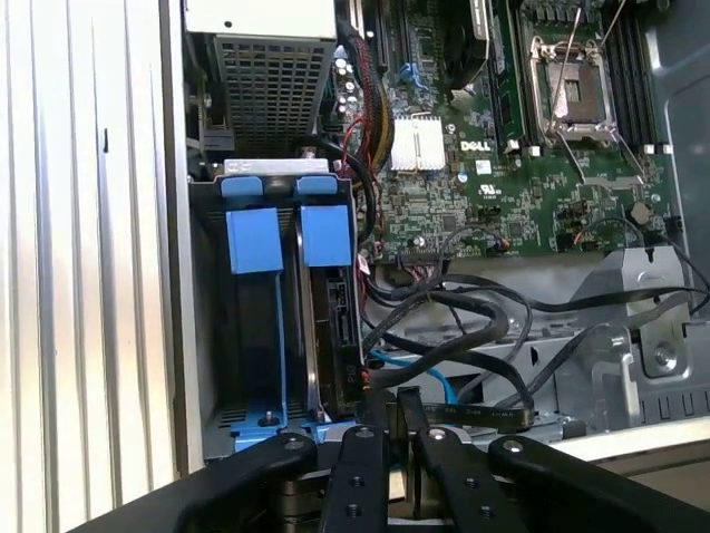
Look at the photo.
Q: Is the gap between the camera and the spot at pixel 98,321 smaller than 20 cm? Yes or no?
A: no
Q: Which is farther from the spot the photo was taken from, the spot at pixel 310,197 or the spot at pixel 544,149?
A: spot at pixel 544,149
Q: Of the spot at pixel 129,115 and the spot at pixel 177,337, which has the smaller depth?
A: spot at pixel 177,337
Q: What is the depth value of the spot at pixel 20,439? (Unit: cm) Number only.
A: 28.3
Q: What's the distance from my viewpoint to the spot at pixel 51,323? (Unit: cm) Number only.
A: 29.8
